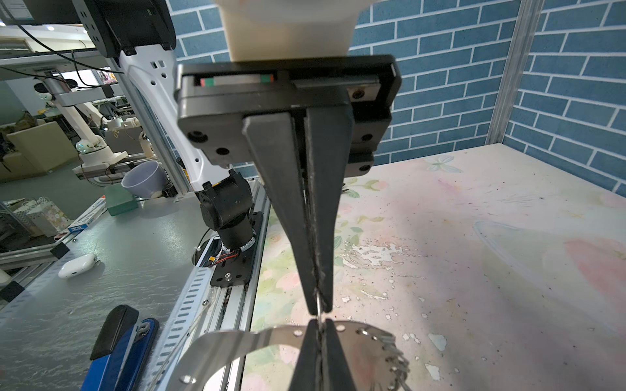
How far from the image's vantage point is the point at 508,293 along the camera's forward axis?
1.005ft

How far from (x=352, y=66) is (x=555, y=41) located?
0.745 m

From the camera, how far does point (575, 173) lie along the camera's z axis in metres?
0.511

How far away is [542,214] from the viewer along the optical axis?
0.414 m

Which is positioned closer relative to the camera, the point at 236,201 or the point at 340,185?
the point at 340,185

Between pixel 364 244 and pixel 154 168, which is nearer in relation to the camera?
pixel 364 244

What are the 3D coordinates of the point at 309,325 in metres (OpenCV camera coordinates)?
(-0.003, 0.046, 0.089)

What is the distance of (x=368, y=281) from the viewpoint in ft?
1.169

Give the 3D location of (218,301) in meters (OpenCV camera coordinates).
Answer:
(-0.164, 0.155, 0.370)

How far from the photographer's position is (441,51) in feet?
1.899

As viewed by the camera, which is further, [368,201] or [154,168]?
[154,168]

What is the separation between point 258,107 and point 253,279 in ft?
1.192

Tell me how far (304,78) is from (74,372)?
49.1 cm

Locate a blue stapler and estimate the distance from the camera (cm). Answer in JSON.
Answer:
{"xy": [115, 345], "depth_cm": 27.8}

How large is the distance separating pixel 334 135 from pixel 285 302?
32.0 cm

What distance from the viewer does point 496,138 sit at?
0.689 metres

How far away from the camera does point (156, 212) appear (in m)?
0.646

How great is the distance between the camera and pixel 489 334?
0.888 feet
